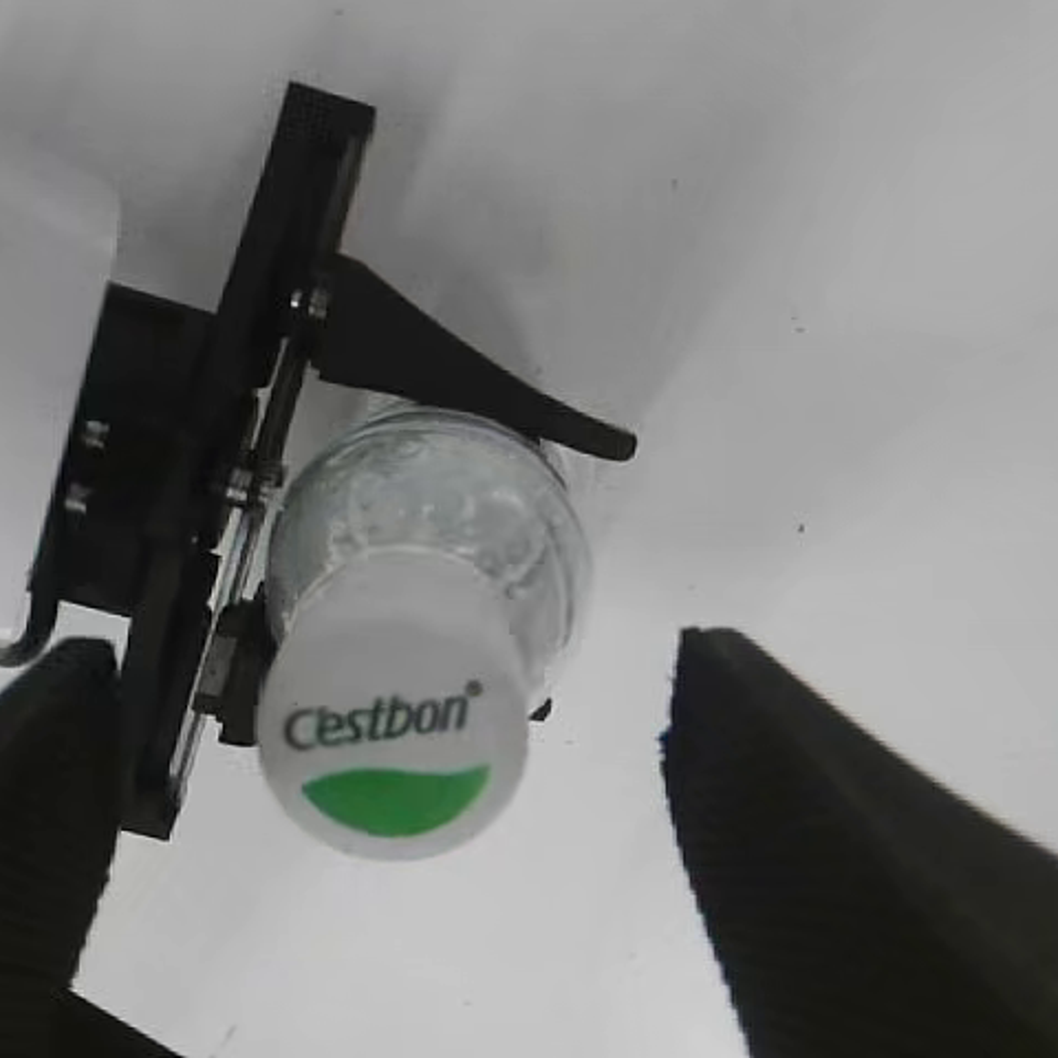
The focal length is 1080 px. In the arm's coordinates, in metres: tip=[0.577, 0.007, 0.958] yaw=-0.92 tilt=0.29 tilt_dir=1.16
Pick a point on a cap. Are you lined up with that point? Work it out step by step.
Cap: pixel (393, 746)
Where the gripper would land: (398, 715)
Gap right in the image: about -0.001 m
Gap up in the image: about -0.003 m
Image right, in the arm's axes = (cos(yaw), sin(yaw)) = (cos(-0.92), sin(-0.92)) = (0.606, -0.796)
Image up, in the arm's axes = (-sin(yaw), cos(yaw)) = (0.796, 0.606)
Move = gap right * image right + gap up * image up = -0.001 * (0.606, -0.796) + (-0.003) * (0.796, 0.606) = (-0.003, -0.001) m
New position = tip + move = (0.577, 0.007) + (-0.003, -0.001) = (0.574, 0.006) m
Distance to move = sqrt((-0.003)^2 + (-0.001)^2) = 0.003 m
Lined up (within 0.02 m)? 0.003 < 0.02, so yes
